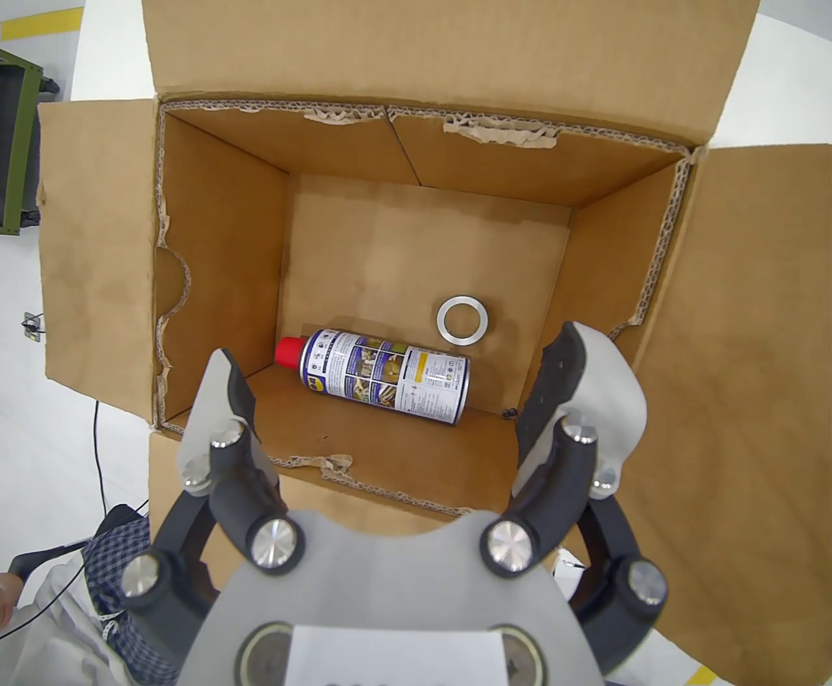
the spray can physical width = 2.4 inches
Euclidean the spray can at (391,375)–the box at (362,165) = 7.1 inches
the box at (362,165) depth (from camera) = 10.1 inches
